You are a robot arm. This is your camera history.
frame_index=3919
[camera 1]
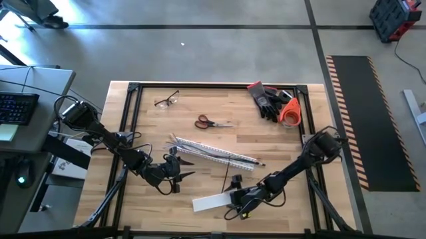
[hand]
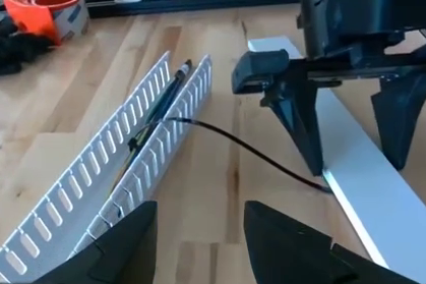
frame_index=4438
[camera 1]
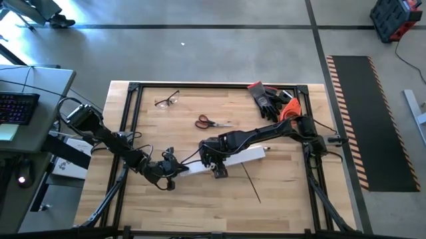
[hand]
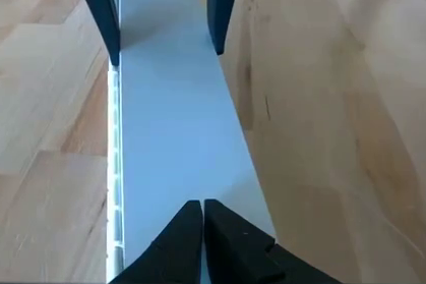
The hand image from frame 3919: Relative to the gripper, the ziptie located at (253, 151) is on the right.
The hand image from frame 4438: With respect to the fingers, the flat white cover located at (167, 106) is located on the left.
